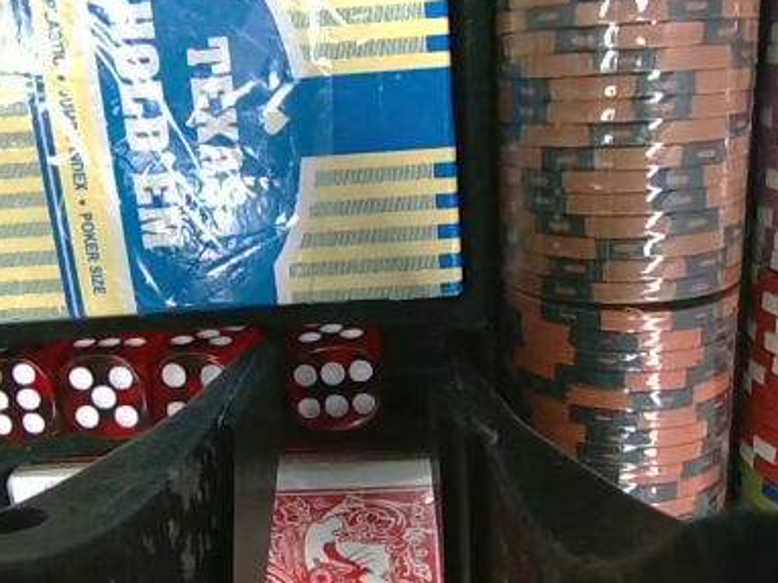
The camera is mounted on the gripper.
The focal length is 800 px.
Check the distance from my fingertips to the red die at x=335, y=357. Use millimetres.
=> 7 mm
